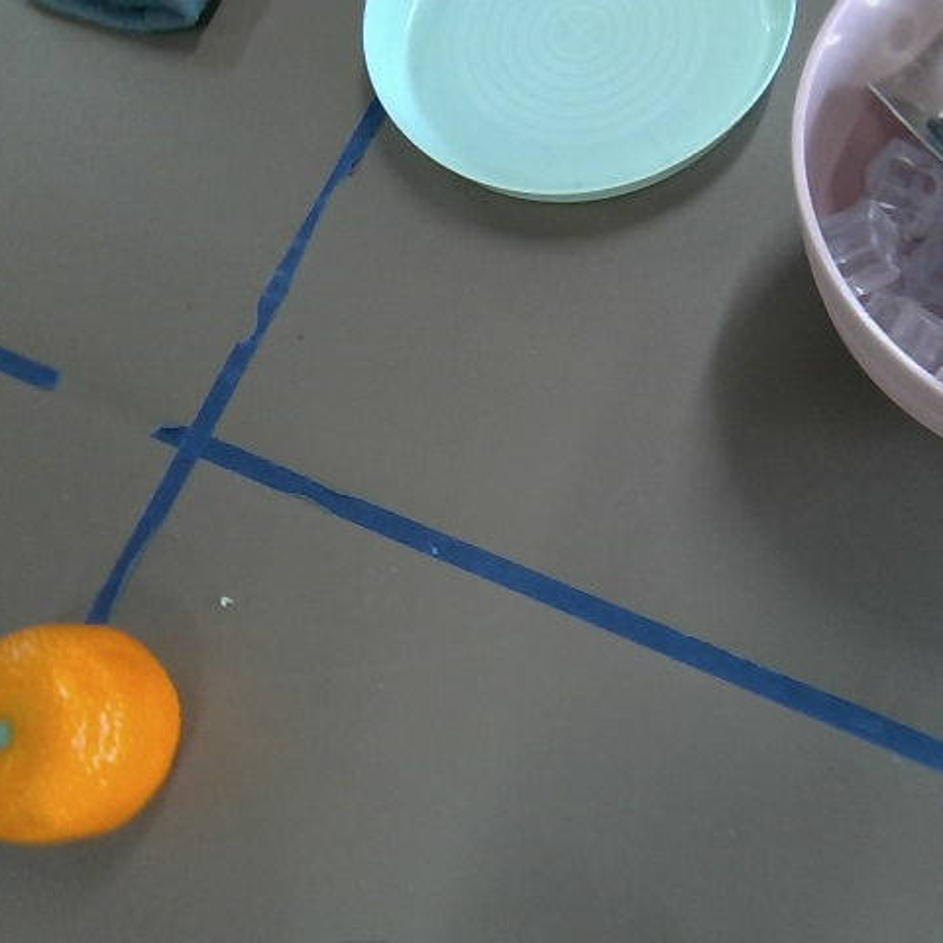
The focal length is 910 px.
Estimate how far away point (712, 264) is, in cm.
36.7
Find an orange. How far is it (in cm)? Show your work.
Pixel: (69, 708)
Edge pixels: (69, 625), (69, 839)
Size in the image = 839 - 625 = 214 px
True size ~ 6.9 cm
Distance from the camera = focal length * true size / size in the image = 910 * 6.9 / 214 = 29.3 cm
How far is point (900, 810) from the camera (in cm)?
30.6
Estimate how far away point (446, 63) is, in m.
0.40
